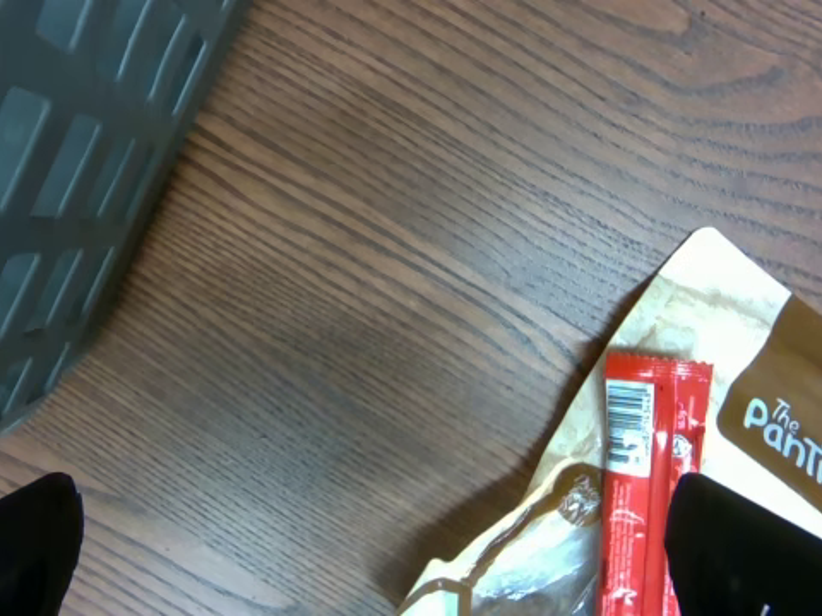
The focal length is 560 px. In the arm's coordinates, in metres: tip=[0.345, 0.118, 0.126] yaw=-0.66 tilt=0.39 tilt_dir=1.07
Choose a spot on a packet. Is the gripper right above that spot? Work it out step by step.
Packet: pixel (805, 445)
Spot straight below the gripper: (385, 370)
Offset right in the image ≈ 0.151 m
Offset up in the image ≈ -0.020 m
Image right, in the arm's axes = (cos(yaw), sin(yaw)) = (cos(-0.66), sin(-0.66)) = (0.790, -0.613)
Image up, in the arm's axes = (-sin(yaw), cos(yaw)) = (0.613, 0.790)
Move = offset right × image right + offset up × image up = 0.151 × (0.790, -0.613) + (-0.020) × (0.613, 0.790) = (0.107, -0.108) m
Target = tip + move = (0.345, 0.118) + (0.107, -0.108) = (0.452, 0.010) m
Distance to move = √(0.107² + (-0.108)²) = 0.152 m
Lined up (within 0.02 m)? 0.152 ≥ 0.02, so no
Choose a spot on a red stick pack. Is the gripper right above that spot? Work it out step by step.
Red stick pack: pixel (658, 387)
Spot straight below the gripper: (385, 370)
Offset right in the image ≈ 0.096 m
Offset up in the image ≈ 0.001 m
Image right, in the arm's axes = (cos(yaw), sin(yaw)) = (cos(-0.66), sin(-0.66)) = (0.790, -0.613)
Image up, in the arm's axes = (-sin(yaw), cos(yaw)) = (0.613, 0.790)
Move = offset right × image right + offset up × image up = 0.096 × (0.790, -0.613) + 0.001 × (0.613, 0.790) = (0.076, -0.058) m
Target = tip + move = (0.345, 0.118) + (0.076, -0.058) = (0.421, 0.060) m
Distance to move = √(0.076² + (-0.058)²) = 0.096 m
Lined up (within 0.02 m)? 0.096 ≥ 0.02, so no
